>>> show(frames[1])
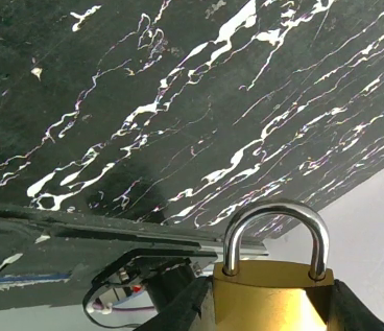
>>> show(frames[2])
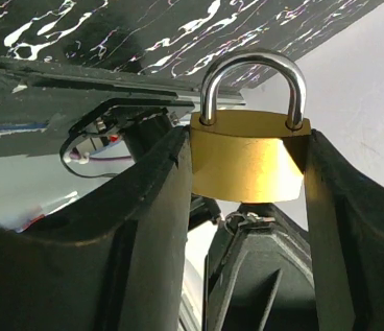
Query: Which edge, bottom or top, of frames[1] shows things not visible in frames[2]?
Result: Top.
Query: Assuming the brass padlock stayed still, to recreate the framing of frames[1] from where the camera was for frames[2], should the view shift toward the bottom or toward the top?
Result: Toward the top.
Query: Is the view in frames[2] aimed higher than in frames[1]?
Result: No.
